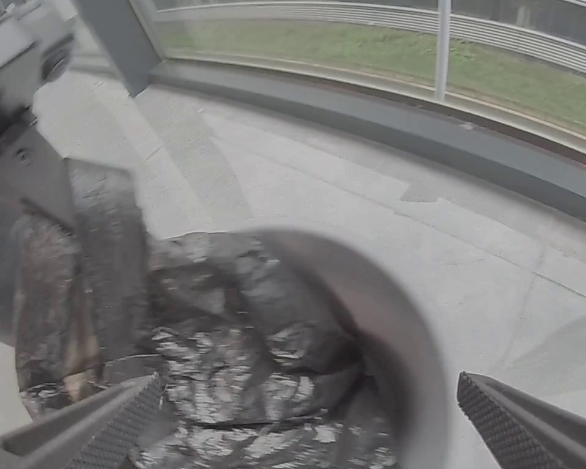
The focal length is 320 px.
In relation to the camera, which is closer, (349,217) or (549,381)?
(549,381)

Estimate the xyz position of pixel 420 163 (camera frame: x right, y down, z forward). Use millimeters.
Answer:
(210, -116, 492)

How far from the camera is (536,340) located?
0.308 m

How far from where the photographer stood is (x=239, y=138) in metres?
0.633

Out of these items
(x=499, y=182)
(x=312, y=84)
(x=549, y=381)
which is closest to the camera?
(x=549, y=381)

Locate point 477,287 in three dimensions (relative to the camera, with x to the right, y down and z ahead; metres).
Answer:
(0.234, 0.069, 0.365)

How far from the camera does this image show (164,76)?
32.75 inches

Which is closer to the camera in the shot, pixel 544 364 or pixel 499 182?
pixel 544 364

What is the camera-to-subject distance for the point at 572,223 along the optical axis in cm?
36.0

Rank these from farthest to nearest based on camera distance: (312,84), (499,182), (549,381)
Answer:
(312,84) → (499,182) → (549,381)

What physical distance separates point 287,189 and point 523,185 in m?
0.373

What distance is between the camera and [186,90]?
0.805 metres

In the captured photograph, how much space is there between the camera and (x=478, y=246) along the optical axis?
0.392 m

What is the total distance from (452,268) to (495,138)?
223mm

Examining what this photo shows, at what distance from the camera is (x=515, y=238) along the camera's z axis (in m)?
0.379

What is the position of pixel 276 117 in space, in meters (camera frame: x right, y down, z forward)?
(-0.035, -0.246, 0.644)

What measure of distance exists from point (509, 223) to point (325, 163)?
313 mm

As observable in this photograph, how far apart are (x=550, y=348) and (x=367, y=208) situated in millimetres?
312

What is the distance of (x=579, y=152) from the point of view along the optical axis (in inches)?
14.21

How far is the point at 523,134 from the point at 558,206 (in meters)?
0.124

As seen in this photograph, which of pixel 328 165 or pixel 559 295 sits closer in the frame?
pixel 559 295

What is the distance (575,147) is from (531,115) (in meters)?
0.084

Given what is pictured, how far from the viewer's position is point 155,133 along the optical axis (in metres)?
0.725
